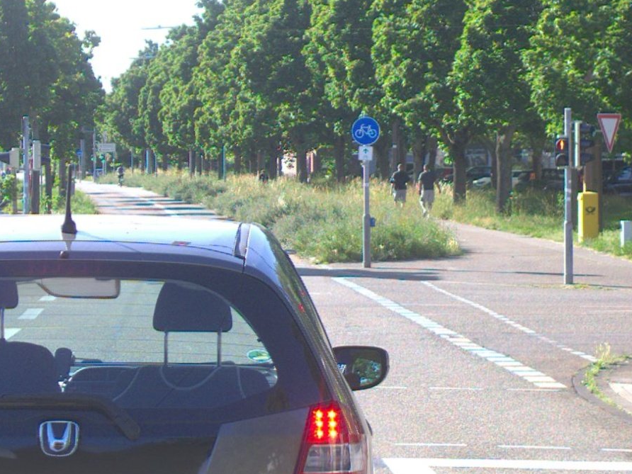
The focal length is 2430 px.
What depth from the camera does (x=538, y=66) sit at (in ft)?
220

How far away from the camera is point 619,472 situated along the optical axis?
15.1 metres

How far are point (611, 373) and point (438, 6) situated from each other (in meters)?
53.0

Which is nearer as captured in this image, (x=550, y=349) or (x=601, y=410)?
(x=601, y=410)

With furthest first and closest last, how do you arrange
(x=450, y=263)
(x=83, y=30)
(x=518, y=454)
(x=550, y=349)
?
(x=83, y=30)
(x=450, y=263)
(x=550, y=349)
(x=518, y=454)

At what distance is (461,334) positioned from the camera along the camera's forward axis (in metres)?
30.2

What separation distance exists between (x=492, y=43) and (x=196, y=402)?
60.0m

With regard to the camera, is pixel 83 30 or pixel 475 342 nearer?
pixel 475 342

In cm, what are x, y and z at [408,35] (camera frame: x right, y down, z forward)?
(289, -626, 7640)

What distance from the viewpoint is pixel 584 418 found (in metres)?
19.1

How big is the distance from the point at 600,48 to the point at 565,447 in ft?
129

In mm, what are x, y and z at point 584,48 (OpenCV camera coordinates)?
(6116, -4256, 55532)

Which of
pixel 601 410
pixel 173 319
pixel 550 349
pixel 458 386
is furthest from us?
pixel 550 349

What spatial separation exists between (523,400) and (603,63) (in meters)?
35.8

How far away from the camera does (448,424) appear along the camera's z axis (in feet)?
60.0

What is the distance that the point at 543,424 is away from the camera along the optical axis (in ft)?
60.5

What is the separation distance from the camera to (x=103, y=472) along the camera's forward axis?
5744 mm

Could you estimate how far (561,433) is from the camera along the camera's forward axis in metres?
17.9

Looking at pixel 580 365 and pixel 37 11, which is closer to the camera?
pixel 580 365

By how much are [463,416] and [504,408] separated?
919 millimetres

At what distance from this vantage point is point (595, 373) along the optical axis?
23826 mm

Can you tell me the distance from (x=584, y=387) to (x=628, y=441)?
4.80 meters

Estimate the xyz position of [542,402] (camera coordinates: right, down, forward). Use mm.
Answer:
(1904, 1381, 20554)
